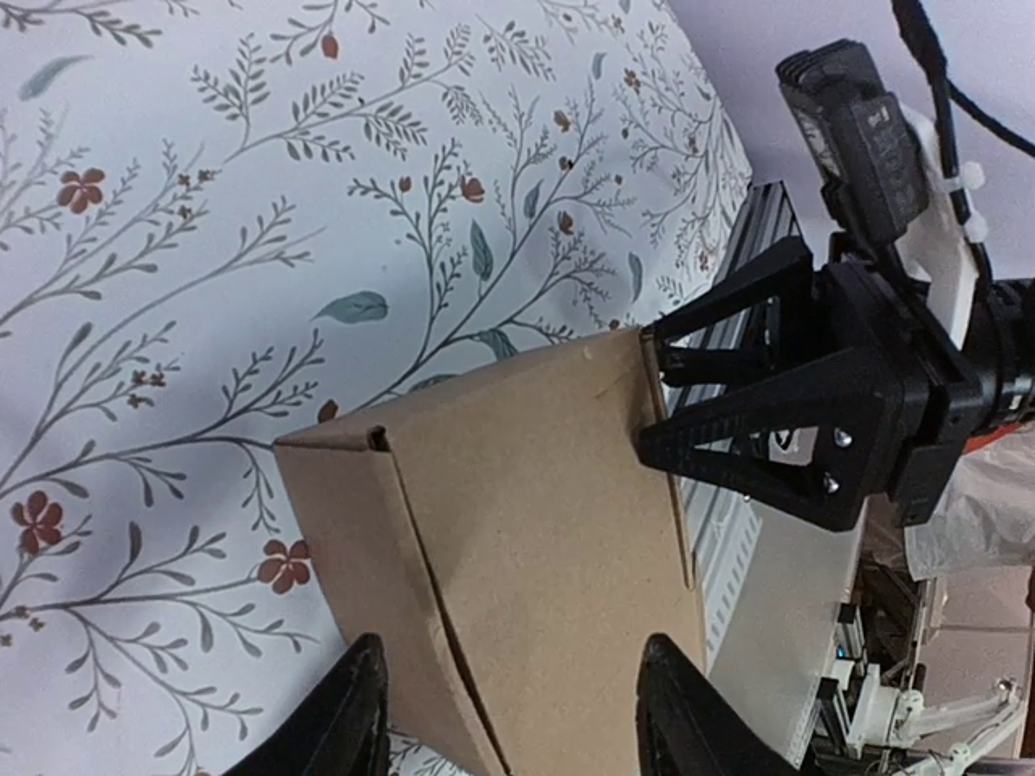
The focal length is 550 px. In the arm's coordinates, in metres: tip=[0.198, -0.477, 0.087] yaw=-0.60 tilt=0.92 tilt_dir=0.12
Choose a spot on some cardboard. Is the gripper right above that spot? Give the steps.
Cardboard: pixel (487, 524)
Spot straight below the gripper: (413, 623)
Offset right in the image ≈ 0.016 m
Offset up in the image ≈ 0.023 m
Image right, in the arm's axes = (cos(yaw), sin(yaw)) = (cos(-0.60), sin(-0.60)) = (0.825, -0.565)
Image up, in the arm's axes = (-sin(yaw), cos(yaw)) = (0.565, 0.825)
Move = offset right · image right + offset up · image up = 0.016 · (0.825, -0.565) + 0.023 · (0.565, 0.825) = (0.026, 0.010) m
Goal = tip + move = (0.198, -0.477) + (0.026, 0.010) = (0.224, -0.467) m
Distance to move = √(0.026² + 0.010²) = 0.028 m
Lined up (within 0.02 m)? 0.028 ≥ 0.02, so no
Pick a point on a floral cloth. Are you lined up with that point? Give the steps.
Floral cloth: pixel (285, 214)
Spot straight below the gripper: (413, 623)
Offset right in the image ≈ -0.017 m
Offset up in the image ≈ 0.111 m
Image right, in the arm's axes = (cos(yaw), sin(yaw)) = (cos(-0.60), sin(-0.60)) = (0.825, -0.565)
Image up, in the arm's axes = (-sin(yaw), cos(yaw)) = (0.565, 0.825)
Move = offset right · image right + offset up · image up = -0.017 · (0.825, -0.565) + 0.111 · (0.565, 0.825) = (0.049, 0.101) m
Goal = tip + move = (0.198, -0.477) + (0.049, 0.101) = (0.247, -0.376) m
Distance to move = √(0.049² + 0.101²) = 0.112 m
Lined up (within 0.02 m)? 0.112 ≥ 0.02, so no
